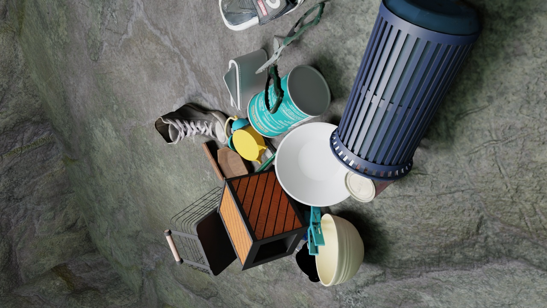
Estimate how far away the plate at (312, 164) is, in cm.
79.0
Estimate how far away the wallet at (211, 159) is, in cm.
115.2
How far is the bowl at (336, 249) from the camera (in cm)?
84.4
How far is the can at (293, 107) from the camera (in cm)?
77.2
